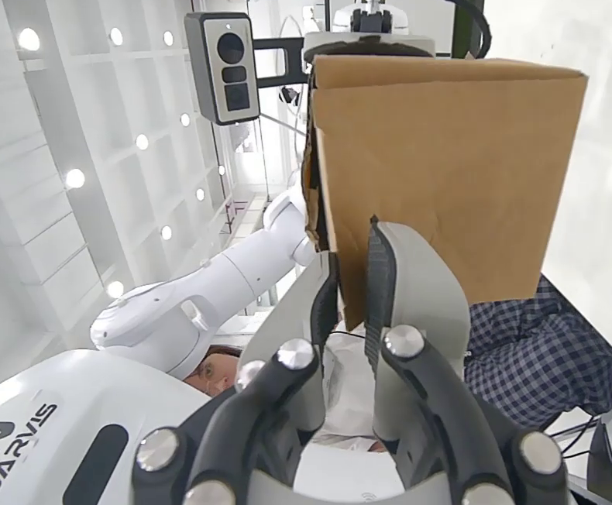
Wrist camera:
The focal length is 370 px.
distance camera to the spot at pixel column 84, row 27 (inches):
188.6
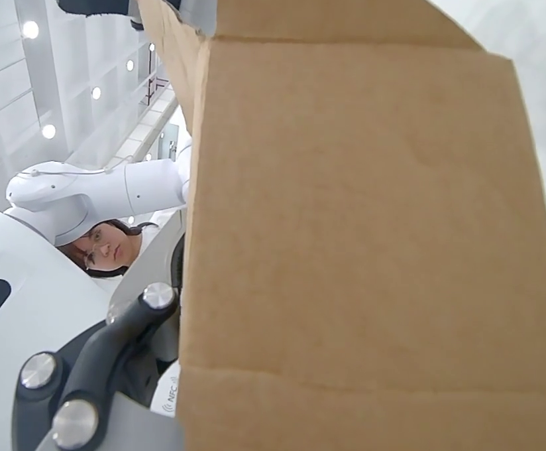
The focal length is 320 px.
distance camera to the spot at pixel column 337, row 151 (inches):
2.5
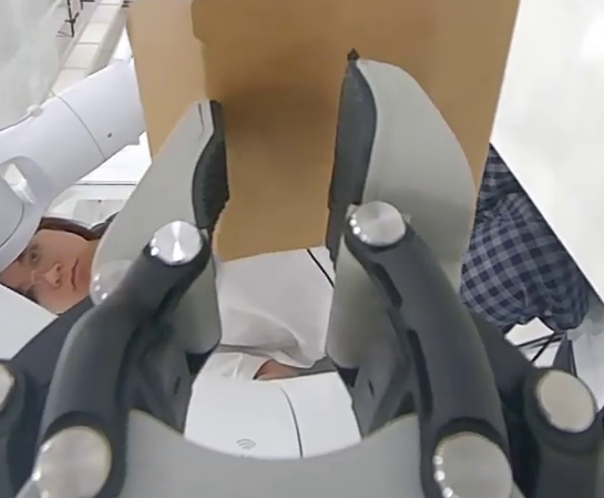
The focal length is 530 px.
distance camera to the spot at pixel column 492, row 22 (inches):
5.2
